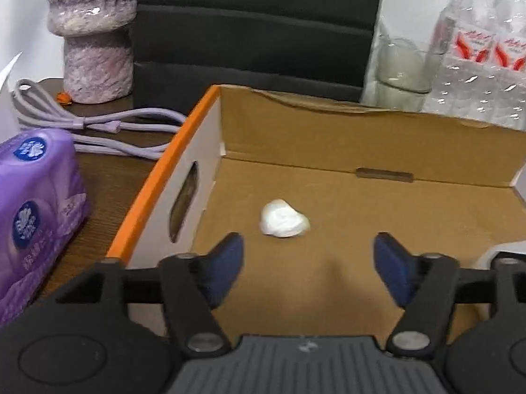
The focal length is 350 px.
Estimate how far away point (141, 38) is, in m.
0.332
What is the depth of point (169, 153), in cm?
18.6
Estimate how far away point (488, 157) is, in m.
0.327
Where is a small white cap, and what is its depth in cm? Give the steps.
Location: (284, 218)
Edges: (260, 216), (309, 221)
Span in the image = sqrt((309 - 260)^2 + (221 - 216)^2) = 49 px
Actual span ≈ 3.5 cm
Distance from the camera = focal length * actual span / span in the image = 350 * 3.5 / 49 = 25.0 cm
